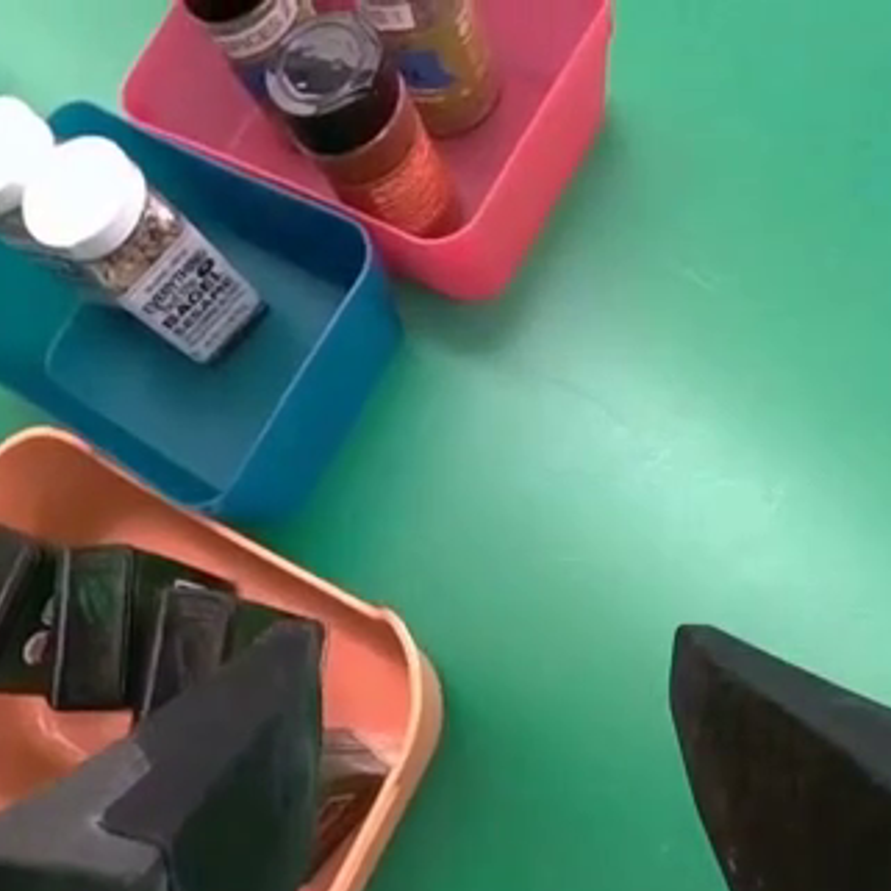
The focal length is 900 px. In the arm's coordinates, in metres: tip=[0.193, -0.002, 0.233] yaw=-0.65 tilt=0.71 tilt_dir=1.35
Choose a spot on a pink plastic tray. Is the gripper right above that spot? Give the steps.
Pink plastic tray: pixel (512, 195)
Going straight down, the gripper lands at: (665, 727)
Offset right in the image ≈ -0.039 m
Offset up in the image ≈ 0.197 m
Image right, in the arm's axes = (cos(yaw), sin(yaw)) = (cos(-0.65), sin(-0.65)) = (0.796, -0.605)
Image up, in the arm's axes = (-sin(yaw), cos(yaw)) = (0.605, 0.796)
Move = offset right × image right + offset up × image up = -0.039 × (0.796, -0.605) + 0.197 × (0.605, 0.796) = (0.088, 0.180) m
Goal = tip + move = (0.193, -0.002) + (0.088, 0.180) = (0.281, 0.178) m
Distance to move = √(0.088² + 0.180²) = 0.200 m
Lined up (within 0.02 m)? 0.200 ≥ 0.02, so no
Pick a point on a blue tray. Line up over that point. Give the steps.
Blue tray: pixel (223, 431)
Going straight down, the gripper lands at: (665, 727)
Offset right in the image ≈ -0.186 m
Offset up in the image ≈ 0.132 m
Image right, in the arm's axes = (cos(yaw), sin(yaw)) = (cos(-0.65), sin(-0.65)) = (0.796, -0.605)
Image up, in the arm's axes = (-sin(yaw), cos(yaw)) = (0.605, 0.796)
Move = offset right × image right + offset up × image up = -0.186 × (0.796, -0.605) + 0.132 × (0.605, 0.796) = (-0.068, 0.218) m
Goal = tip + move = (0.193, -0.002) + (-0.068, 0.218) = (0.125, 0.216) m
Distance to move = √((-0.068)² + 0.218²) = 0.228 m
Lined up before moving (within 0.02 m)? 0.228 ≥ 0.02, so no
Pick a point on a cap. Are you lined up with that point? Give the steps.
Cap: pixel (334, 70)
Going straight down, the gripper lands at: (665, 727)
Offset right in the image ≈ -0.087 m
Offset up in the image ≈ 0.218 m
Image right, in the arm's axes = (cos(yaw), sin(yaw)) = (cos(-0.65), sin(-0.65)) = (0.796, -0.605)
Image up, in the arm's axes = (-sin(yaw), cos(yaw)) = (0.605, 0.796)
Move = offset right × image right + offset up × image up = -0.087 × (0.796, -0.605) + 0.218 × (0.605, 0.796) = (0.063, 0.226) m
Goal = tip + move = (0.193, -0.002) + (0.063, 0.226) = (0.256, 0.224) m
Distance to move = √(0.063² + 0.226²) = 0.235 m
Lined up (within 0.02 m)? 0.235 ≥ 0.02, so no
